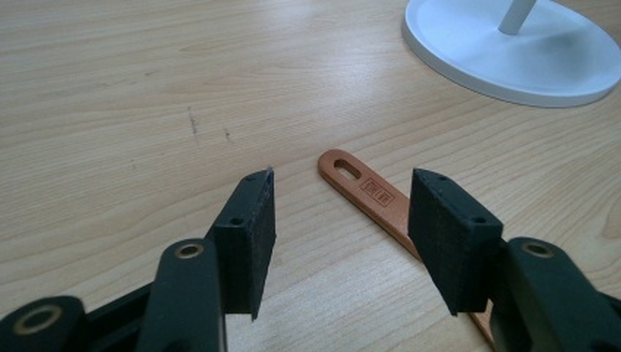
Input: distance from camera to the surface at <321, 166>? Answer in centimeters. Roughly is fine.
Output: around 20 centimeters
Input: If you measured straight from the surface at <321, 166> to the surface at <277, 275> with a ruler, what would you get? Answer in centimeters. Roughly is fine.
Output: around 7 centimeters
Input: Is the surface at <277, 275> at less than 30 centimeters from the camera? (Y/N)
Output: Y
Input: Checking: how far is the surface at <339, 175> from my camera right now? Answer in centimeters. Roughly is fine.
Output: around 20 centimeters
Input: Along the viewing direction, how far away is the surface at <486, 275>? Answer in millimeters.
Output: around 73 millimeters
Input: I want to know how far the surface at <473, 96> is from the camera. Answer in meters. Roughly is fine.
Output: around 0.27 meters
